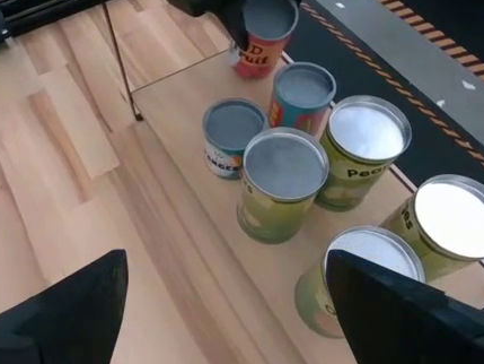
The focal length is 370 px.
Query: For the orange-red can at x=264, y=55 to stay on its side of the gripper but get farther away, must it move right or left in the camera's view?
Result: right
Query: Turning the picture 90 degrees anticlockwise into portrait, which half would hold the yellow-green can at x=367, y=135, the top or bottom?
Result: top
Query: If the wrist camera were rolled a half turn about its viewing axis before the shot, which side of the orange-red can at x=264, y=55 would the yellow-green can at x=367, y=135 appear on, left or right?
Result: left
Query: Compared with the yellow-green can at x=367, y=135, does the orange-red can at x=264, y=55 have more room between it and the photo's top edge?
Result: no
